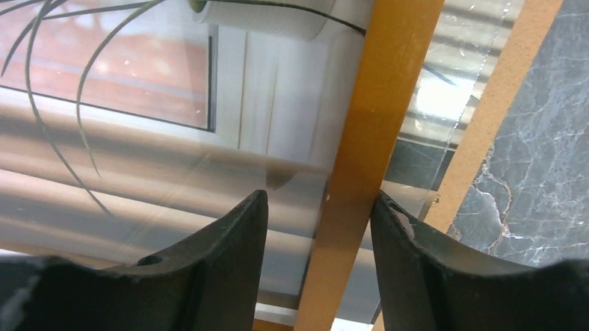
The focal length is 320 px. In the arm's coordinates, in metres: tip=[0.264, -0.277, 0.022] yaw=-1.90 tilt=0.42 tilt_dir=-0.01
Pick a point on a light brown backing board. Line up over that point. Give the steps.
Light brown backing board: pixel (516, 73)
Spot straight below the gripper: (320, 187)
Offset right in the image ≈ 0.076 m
Offset up in the image ≈ 0.057 m
Image right, in the arm's axes = (cos(yaw), sin(yaw)) = (cos(-1.90), sin(-1.90)) = (-0.323, -0.946)
Image up, in the arm's axes = (-sin(yaw), cos(yaw)) = (0.946, -0.323)
Move = offset right × image right + offset up × image up = 0.076 × (-0.323, -0.946) + 0.057 × (0.946, -0.323) = (0.029, -0.090) m
Target = tip + move = (0.264, -0.277) + (0.029, -0.090) = (0.293, -0.367) m
Distance to move = √(0.029² + (-0.090)²) = 0.095 m
Already lined up (within 0.02 m)? 0.095 ≥ 0.02, so no
